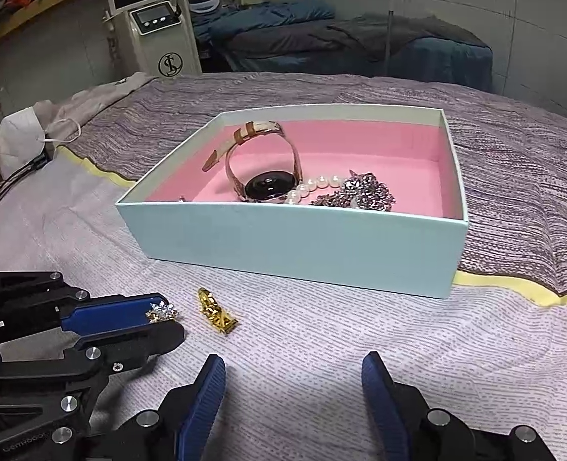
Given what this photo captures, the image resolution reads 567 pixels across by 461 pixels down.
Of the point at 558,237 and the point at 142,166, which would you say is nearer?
the point at 558,237

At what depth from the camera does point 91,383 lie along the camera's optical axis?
3.73 inches

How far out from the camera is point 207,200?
0.824 feet

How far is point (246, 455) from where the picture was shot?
0.318 ft

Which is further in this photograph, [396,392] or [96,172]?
[96,172]

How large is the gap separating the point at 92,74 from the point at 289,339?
2145 mm

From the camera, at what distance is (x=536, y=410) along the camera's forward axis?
78 millimetres

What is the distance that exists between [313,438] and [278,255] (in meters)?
0.090

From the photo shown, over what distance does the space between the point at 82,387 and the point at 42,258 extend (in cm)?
20.7

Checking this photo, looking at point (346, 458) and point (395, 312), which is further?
point (395, 312)

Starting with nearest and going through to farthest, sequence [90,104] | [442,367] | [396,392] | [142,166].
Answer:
[396,392], [442,367], [142,166], [90,104]

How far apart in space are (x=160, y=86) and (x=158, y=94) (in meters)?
0.069

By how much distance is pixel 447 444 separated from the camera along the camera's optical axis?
0.054 meters

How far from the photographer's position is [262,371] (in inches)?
5.01

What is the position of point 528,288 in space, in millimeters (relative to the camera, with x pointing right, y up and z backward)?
(126, -24, -122)

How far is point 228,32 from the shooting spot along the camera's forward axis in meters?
1.462

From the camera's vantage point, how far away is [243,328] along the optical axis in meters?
0.146

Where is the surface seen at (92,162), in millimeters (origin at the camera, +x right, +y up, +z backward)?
(-265, 105, -368)

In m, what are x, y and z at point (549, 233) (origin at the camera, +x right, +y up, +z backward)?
(0.178, 0.007, -0.153)

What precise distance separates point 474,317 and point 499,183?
14.3 cm

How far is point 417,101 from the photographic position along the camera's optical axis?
0.346m

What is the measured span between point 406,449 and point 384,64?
3.199ft

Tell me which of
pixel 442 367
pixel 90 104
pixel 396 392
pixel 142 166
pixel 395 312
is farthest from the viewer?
pixel 90 104
